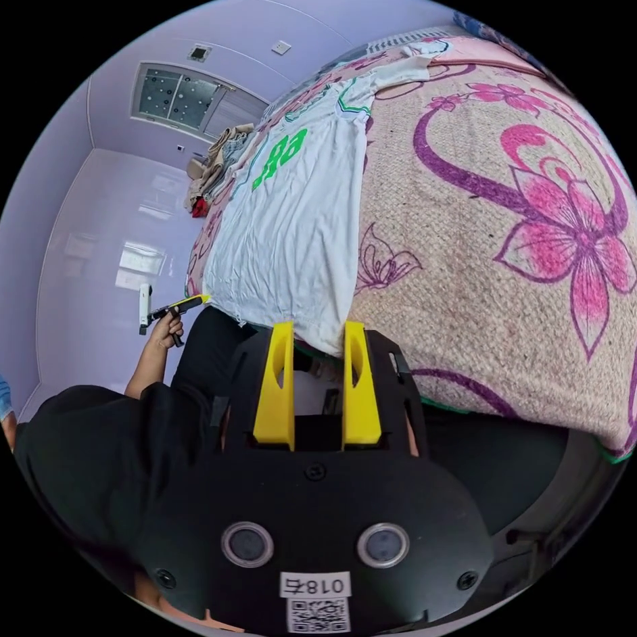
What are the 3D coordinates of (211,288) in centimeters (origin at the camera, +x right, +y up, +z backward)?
(-32.0, 9.2, -51.5)

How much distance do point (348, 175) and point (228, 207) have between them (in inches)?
20.63

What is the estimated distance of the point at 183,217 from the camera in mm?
2145

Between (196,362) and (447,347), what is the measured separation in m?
0.556

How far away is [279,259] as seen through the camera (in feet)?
0.860

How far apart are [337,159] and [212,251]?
19.16 inches

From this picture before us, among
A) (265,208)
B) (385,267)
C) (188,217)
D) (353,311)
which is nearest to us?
(385,267)

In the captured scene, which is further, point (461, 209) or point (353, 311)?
point (353, 311)

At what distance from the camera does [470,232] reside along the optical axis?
0.330ft

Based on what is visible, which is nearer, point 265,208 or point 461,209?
point 461,209

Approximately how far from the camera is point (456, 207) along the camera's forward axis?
10.7 centimetres

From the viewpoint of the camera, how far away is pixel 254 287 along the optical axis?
320 mm

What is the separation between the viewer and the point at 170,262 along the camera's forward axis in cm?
217.1

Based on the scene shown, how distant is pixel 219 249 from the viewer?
19.67 inches

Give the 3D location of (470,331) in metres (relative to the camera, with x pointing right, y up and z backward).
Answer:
(0.105, -0.008, -0.106)

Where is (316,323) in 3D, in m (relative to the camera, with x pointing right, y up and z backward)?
(-0.003, -0.006, -0.211)

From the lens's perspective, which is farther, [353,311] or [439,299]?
[353,311]

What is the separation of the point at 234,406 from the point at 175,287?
9.962ft

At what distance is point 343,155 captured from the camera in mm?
216

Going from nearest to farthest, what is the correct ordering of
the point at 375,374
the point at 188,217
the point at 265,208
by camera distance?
the point at 375,374, the point at 265,208, the point at 188,217

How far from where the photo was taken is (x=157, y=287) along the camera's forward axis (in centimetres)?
209.5

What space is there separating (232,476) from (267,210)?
387 millimetres
